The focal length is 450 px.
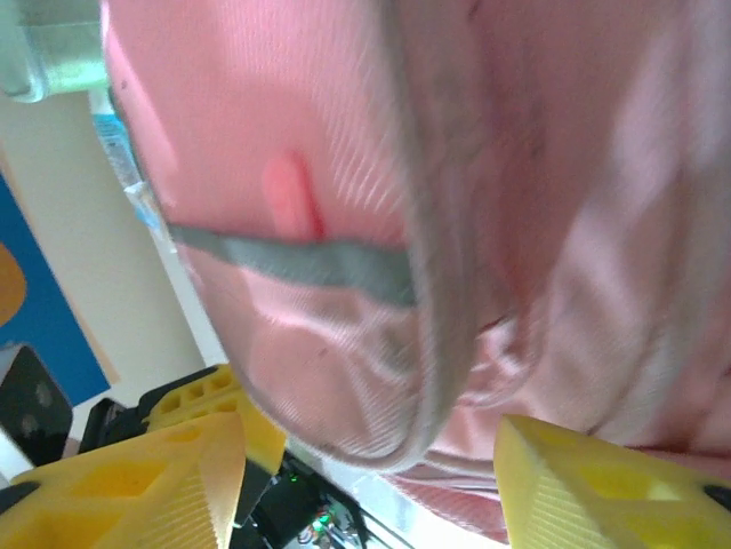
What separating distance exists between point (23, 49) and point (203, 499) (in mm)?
451

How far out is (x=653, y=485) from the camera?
66 mm

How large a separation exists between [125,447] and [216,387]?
0.146 meters

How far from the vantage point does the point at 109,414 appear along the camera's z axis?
232mm

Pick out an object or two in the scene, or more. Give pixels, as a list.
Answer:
- grey trim strip [308, 261]

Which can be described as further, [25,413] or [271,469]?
[271,469]

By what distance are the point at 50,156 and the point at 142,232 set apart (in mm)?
153

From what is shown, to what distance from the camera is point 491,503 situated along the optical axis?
17.6 cm

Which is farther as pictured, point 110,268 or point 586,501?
point 110,268

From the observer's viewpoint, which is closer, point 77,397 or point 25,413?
point 25,413

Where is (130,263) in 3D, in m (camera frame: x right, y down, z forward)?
(-0.355, -0.017, 0.682)

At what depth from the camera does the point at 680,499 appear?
2.38 inches

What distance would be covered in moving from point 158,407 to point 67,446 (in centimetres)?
3.7

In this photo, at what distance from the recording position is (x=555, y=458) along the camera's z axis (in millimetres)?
71

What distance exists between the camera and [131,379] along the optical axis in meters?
0.702

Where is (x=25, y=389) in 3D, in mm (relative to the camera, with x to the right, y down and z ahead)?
(-130, 44, 171)

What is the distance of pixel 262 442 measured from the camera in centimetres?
19.5

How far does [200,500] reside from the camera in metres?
0.073
